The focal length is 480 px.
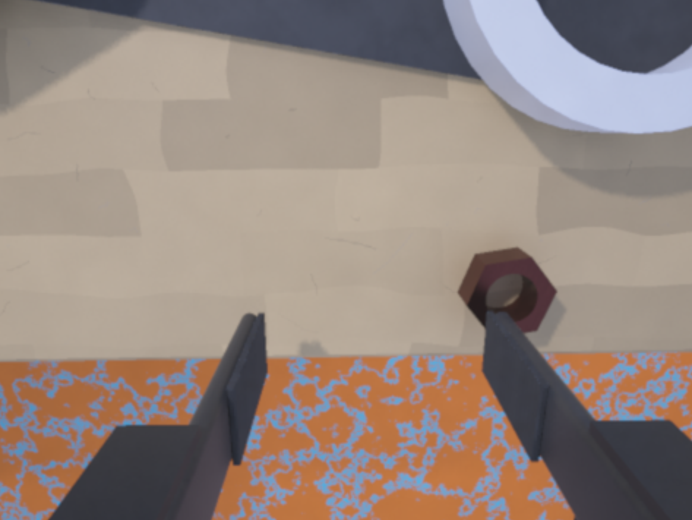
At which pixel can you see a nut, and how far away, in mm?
(528, 296), 161 mm

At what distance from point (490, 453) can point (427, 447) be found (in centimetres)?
12.8

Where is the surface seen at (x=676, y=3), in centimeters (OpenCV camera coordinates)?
(9.8, -7.6, 14.1)

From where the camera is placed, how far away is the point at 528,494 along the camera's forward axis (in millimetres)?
988

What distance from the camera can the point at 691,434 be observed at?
0.951 m

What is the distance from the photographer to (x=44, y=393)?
918 mm

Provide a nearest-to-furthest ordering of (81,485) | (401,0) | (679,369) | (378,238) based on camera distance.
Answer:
(81,485)
(401,0)
(378,238)
(679,369)

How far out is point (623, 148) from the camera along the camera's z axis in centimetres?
15.5

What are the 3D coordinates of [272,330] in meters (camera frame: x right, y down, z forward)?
(-0.026, 0.025, 0.172)

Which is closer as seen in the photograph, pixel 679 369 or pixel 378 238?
pixel 378 238

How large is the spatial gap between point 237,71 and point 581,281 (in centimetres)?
13.4

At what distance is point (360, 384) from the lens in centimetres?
91.7

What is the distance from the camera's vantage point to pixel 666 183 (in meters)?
0.158

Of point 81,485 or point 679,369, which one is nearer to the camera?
point 81,485

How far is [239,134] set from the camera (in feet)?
0.503

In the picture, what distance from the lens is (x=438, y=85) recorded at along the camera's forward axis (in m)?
0.150

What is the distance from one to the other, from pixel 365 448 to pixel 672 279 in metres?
0.874

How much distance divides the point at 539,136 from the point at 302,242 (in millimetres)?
84
